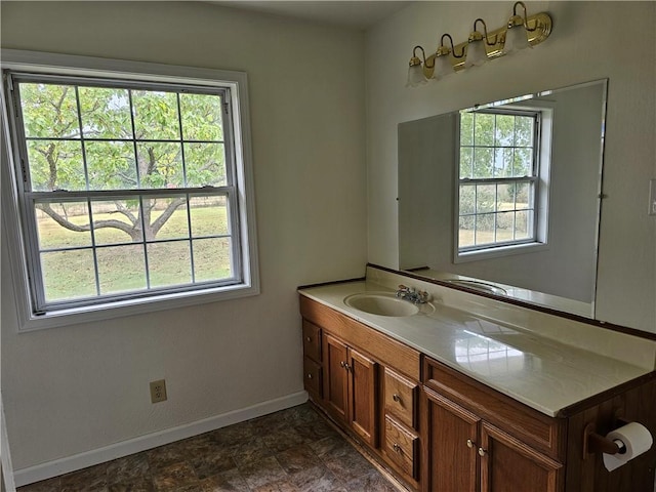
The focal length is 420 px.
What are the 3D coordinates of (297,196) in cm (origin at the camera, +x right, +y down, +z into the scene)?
(-19, -31, 263)

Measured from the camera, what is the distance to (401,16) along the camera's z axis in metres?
2.36

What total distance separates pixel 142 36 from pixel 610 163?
2.19 metres

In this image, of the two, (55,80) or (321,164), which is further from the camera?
(321,164)

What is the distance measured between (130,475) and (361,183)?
6.99 ft

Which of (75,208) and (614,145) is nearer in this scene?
(614,145)

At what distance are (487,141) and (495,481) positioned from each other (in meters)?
1.45

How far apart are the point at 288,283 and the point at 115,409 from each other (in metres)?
1.19

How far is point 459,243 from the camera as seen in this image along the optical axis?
223 cm

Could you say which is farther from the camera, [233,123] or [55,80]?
[233,123]

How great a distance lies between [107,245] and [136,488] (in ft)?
4.04

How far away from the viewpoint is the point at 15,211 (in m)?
1.98

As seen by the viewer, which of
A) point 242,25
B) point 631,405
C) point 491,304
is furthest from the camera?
point 242,25

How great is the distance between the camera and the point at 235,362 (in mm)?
2574

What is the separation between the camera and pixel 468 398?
1524mm

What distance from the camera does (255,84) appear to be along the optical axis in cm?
243

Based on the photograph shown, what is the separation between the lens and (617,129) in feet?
4.77

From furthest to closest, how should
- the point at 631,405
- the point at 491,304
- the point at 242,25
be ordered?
the point at 242,25 > the point at 491,304 > the point at 631,405

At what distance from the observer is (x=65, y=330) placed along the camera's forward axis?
2.14 metres

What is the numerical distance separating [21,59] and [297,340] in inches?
81.8

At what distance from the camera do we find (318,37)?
256 cm

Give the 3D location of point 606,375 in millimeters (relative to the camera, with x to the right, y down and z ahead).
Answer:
(915, 426, 1382)

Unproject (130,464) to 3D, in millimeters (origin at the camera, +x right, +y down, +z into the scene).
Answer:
(-1058, 1173, 2252)
